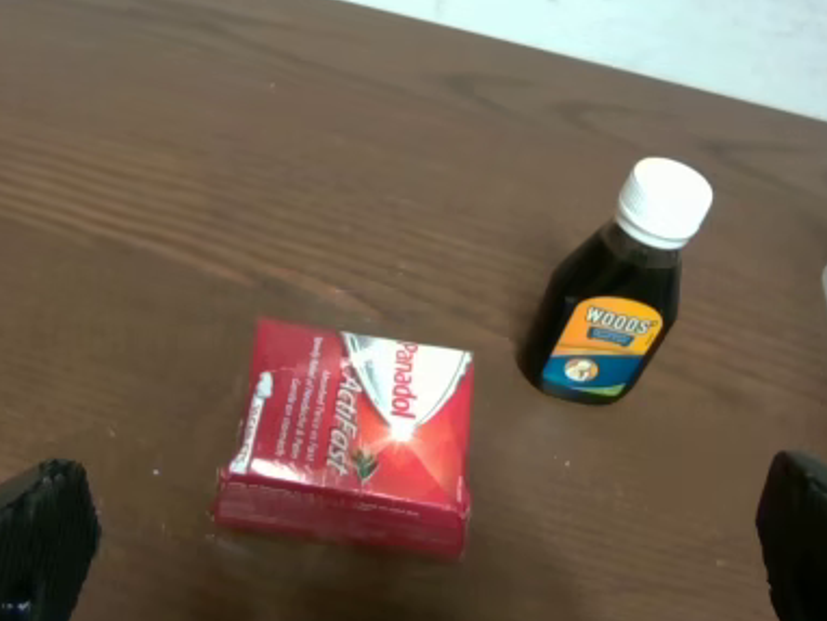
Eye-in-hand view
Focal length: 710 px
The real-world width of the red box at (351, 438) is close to 3.0 in.
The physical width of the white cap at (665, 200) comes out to 1.2 in.
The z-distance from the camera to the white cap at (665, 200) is 9.8 in.
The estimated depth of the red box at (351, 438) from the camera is 9.4 in.
